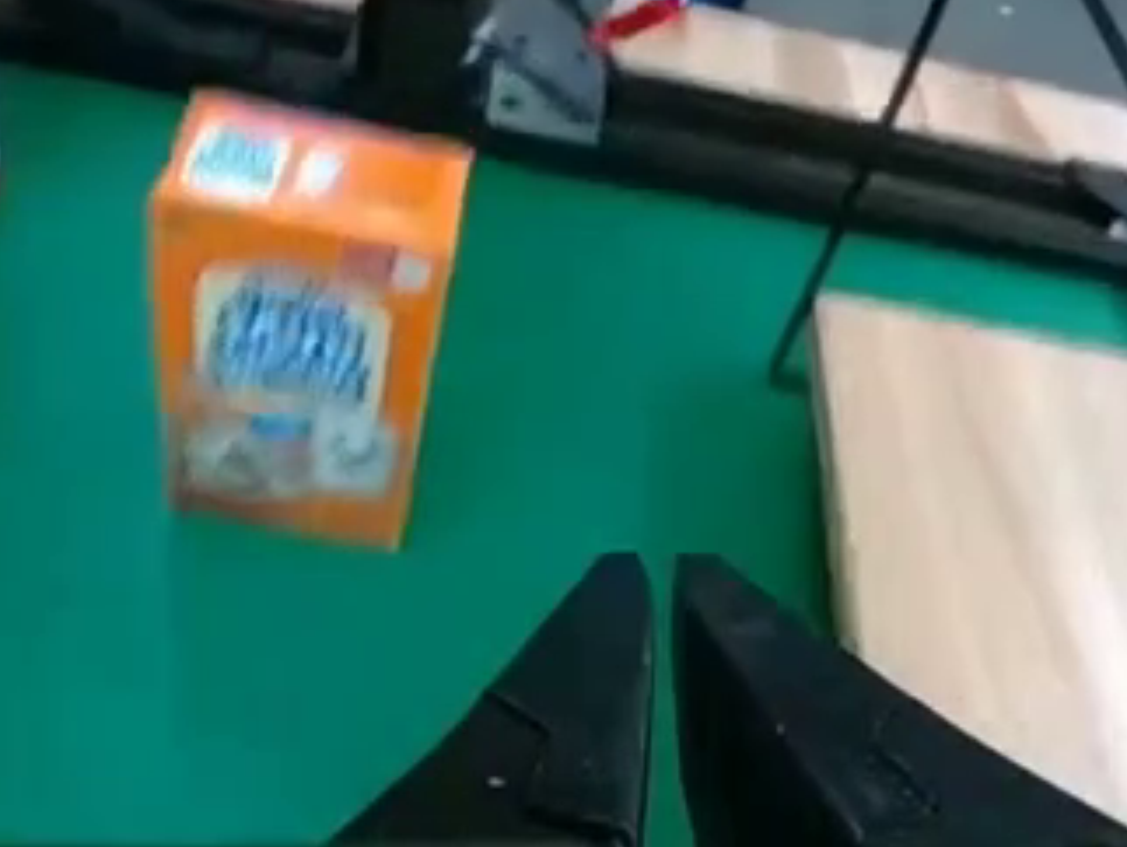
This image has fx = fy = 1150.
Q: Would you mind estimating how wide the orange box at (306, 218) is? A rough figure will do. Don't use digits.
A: seven centimetres
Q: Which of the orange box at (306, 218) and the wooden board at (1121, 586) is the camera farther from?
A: the wooden board
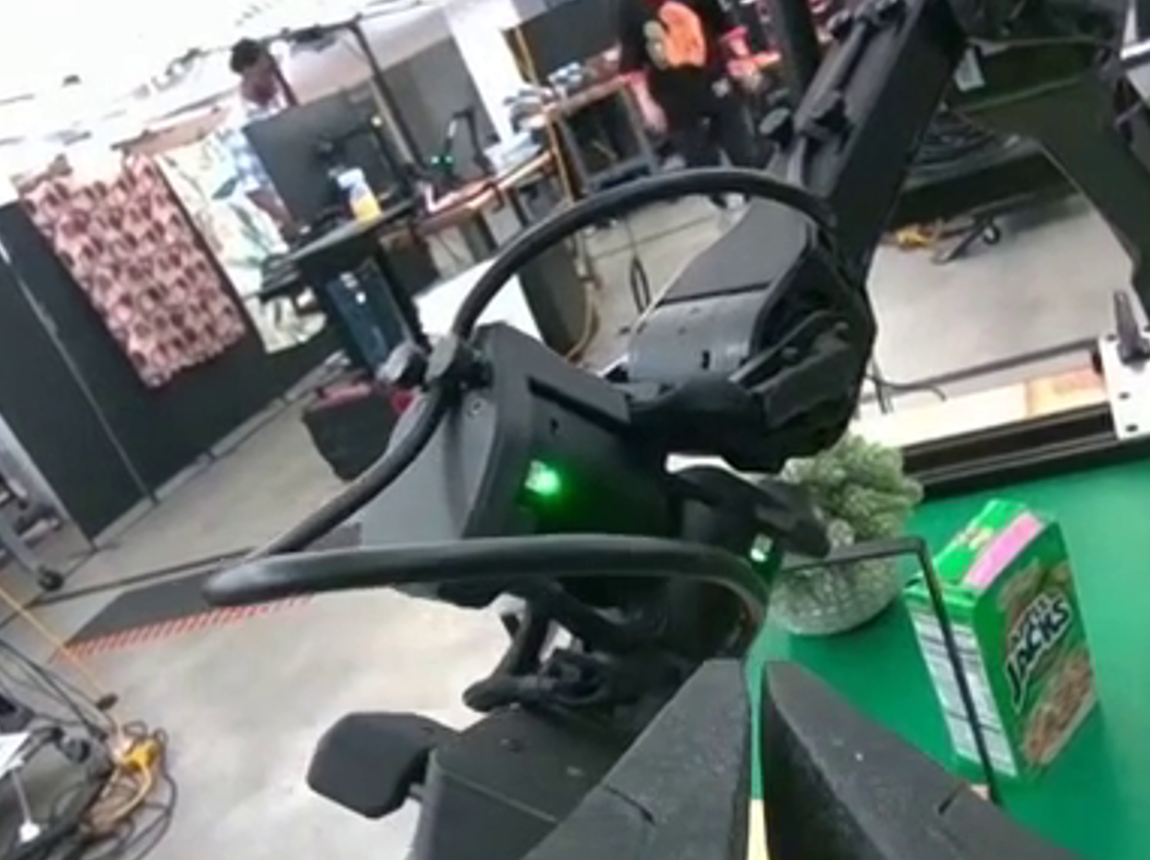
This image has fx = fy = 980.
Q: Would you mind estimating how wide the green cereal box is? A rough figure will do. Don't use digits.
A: eight centimetres
